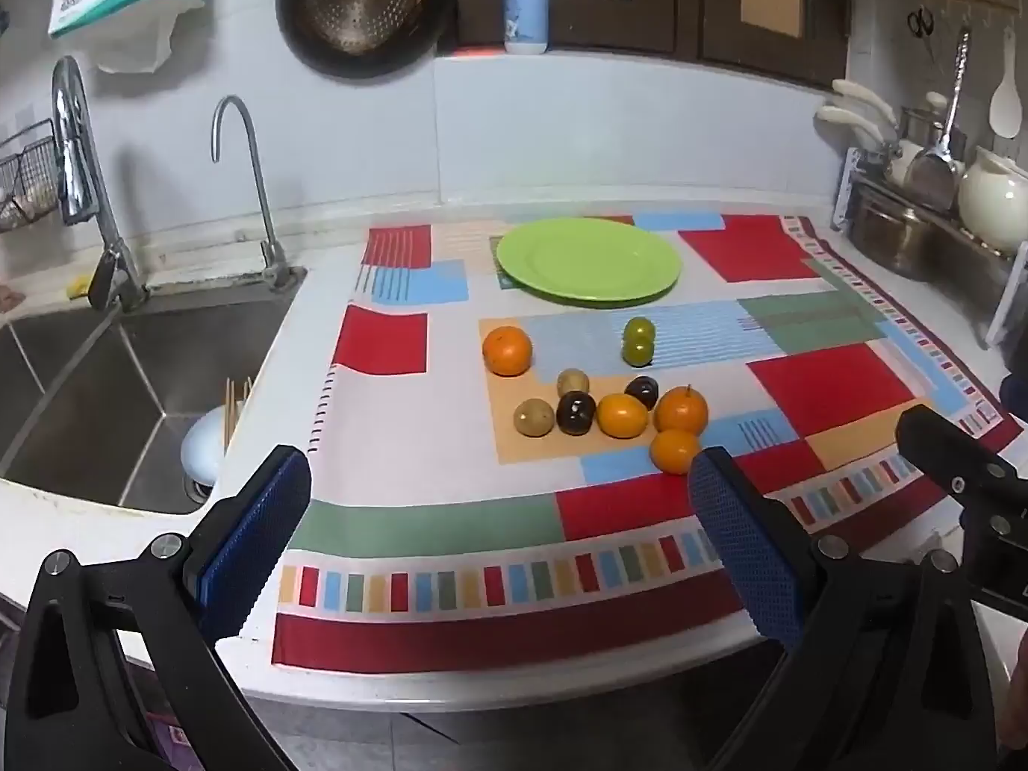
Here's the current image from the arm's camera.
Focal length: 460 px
The breadth of the orange fruit seen at [506, 346] is about 0.040 m.
Seen from the camera, of the orange fruit seen at [506, 346] and the lime green plate the further one is the lime green plate.
